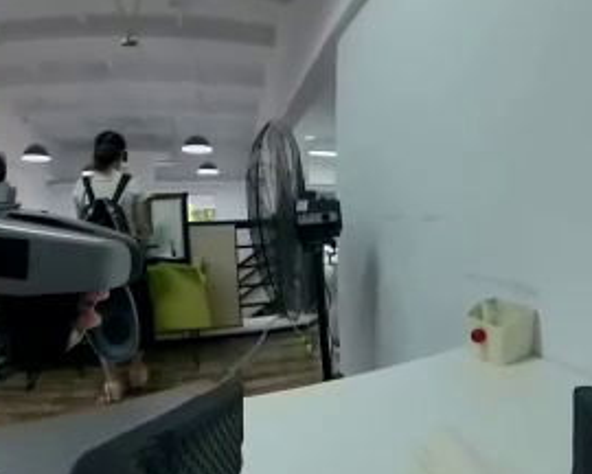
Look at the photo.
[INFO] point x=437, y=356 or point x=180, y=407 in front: point x=180, y=407
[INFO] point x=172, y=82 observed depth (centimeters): 504
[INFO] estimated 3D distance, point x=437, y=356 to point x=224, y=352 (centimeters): 276
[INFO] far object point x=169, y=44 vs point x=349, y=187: point x=169, y=44
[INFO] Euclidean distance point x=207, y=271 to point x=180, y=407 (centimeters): 308
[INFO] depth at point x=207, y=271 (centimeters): 304
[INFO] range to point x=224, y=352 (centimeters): 312
